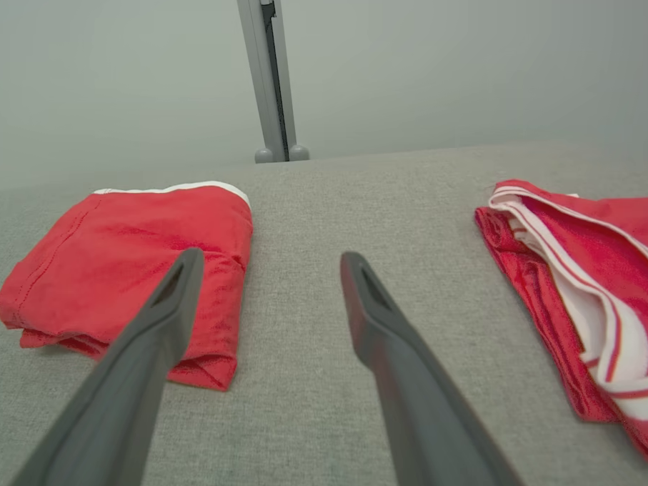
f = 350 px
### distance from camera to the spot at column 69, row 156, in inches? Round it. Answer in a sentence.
From the lens, the spot at column 69, row 156 is about 28 in away.

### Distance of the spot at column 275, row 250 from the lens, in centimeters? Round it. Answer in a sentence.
The camera sees the spot at column 275, row 250 at a depth of 28 cm.

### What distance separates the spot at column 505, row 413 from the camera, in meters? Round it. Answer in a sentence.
The distance between the lens and the spot at column 505, row 413 is 0.19 m.

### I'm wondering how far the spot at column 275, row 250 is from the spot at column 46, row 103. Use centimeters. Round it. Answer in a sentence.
A straight line from the spot at column 46, row 103 to the spot at column 275, row 250 would be 68 cm long.

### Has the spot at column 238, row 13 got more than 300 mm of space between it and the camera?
yep

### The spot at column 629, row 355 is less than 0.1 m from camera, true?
nope

